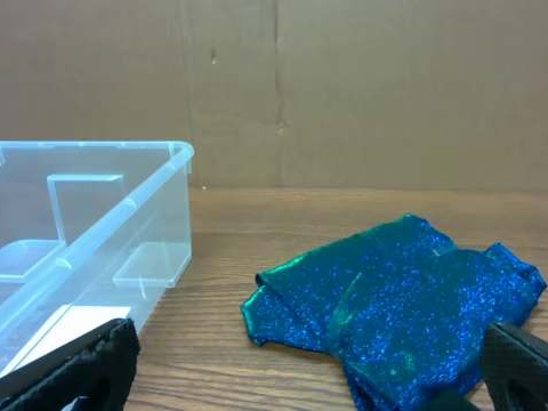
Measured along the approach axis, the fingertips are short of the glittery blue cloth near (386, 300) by 20 centimetres.
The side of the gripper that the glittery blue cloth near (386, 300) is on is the right.
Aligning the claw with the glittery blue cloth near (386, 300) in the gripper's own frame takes 7 centimetres to the right and 15 centimetres down.
